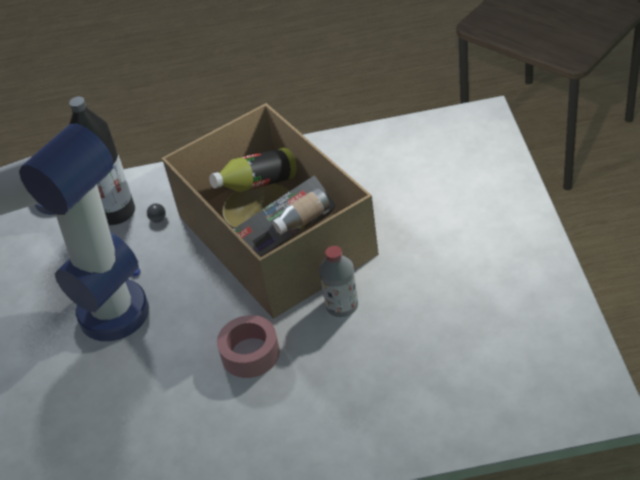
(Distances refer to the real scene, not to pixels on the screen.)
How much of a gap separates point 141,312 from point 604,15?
1.77 metres

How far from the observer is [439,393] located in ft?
6.38

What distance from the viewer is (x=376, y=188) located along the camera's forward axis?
233.5 cm

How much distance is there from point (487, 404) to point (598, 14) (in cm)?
166.5

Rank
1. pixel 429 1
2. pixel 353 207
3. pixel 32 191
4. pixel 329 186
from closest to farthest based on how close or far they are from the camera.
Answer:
pixel 32 191 < pixel 353 207 < pixel 329 186 < pixel 429 1

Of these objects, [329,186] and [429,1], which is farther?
[429,1]

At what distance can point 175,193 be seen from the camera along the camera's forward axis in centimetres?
227.5

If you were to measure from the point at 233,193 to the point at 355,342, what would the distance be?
462mm

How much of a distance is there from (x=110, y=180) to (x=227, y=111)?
157.6cm

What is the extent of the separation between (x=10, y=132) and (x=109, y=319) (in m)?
1.96

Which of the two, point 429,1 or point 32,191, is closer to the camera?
point 32,191

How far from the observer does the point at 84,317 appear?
6.983 ft

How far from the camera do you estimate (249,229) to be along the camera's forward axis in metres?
2.12

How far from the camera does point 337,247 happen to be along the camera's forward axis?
6.616 feet

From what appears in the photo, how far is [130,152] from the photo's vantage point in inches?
146.12

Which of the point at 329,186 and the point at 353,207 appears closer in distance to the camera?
the point at 353,207

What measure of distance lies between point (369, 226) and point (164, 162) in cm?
45.0

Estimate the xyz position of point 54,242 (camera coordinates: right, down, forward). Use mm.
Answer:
(-576, 5, 2337)

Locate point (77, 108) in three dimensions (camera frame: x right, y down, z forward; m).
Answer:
(-0.485, -0.263, 2.155)

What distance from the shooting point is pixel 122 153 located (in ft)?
12.18

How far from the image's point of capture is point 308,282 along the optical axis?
2.11 metres

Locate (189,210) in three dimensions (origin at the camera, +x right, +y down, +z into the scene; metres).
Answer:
(-0.272, -0.061, 2.247)

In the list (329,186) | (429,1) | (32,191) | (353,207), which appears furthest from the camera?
(429,1)
